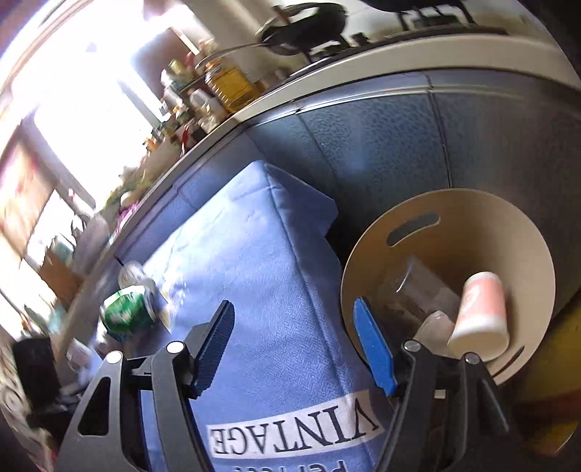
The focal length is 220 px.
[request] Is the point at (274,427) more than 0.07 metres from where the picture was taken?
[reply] Yes
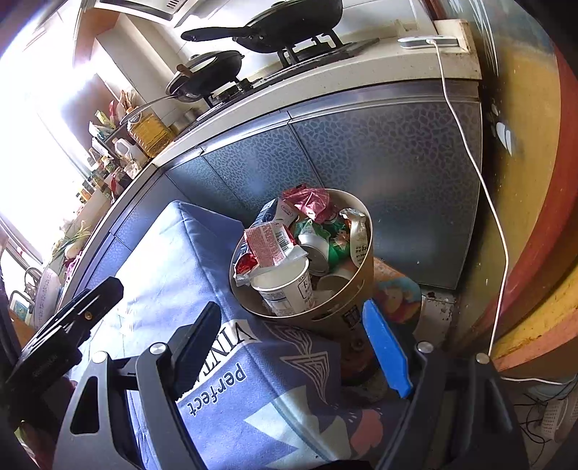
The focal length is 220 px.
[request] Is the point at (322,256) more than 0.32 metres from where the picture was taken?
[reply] No
